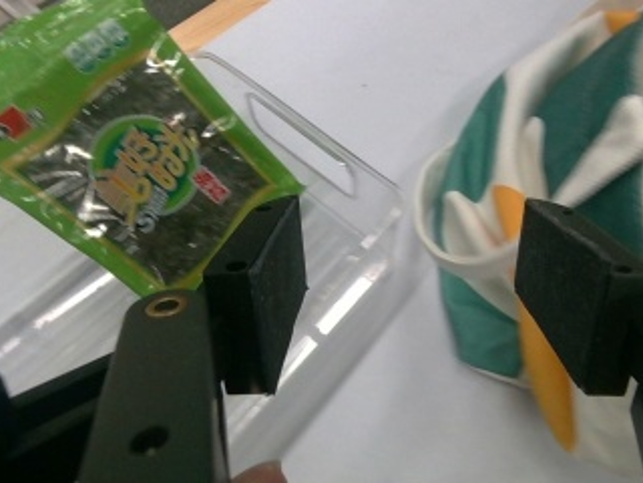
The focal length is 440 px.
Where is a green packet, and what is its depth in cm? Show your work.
Location: (101, 135)
Opposite edges: (32, 217), (196, 68)
Apparent size = √((196 - 32)² + (217 - 68)²) = 222 px
Physical size ≈ 10.4 cm
Distance = focal length · physical size / apparent size = 440 · 10.4 / 222 = 20.6 cm
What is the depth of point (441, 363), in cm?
24.8
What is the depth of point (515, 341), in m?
0.230
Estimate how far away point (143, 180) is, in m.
0.219
